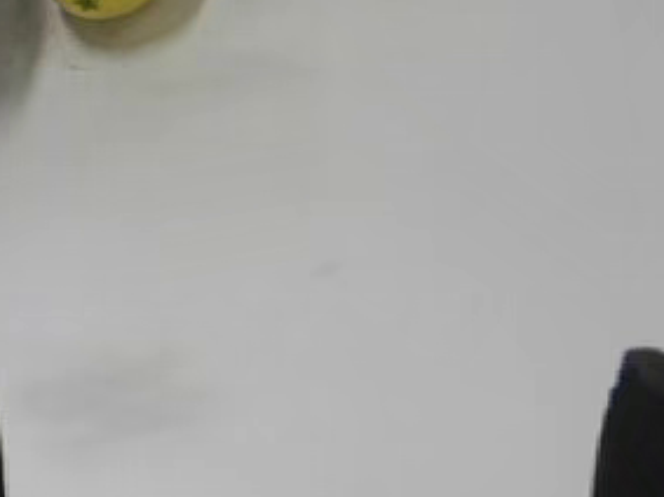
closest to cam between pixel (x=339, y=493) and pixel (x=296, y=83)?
pixel (x=339, y=493)

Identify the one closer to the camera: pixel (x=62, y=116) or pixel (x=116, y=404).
pixel (x=116, y=404)

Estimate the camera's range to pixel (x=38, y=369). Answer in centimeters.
approx. 40.0 cm

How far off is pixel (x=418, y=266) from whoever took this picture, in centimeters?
approx. 41.7 cm

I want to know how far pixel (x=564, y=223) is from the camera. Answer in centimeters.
approx. 42.5 cm

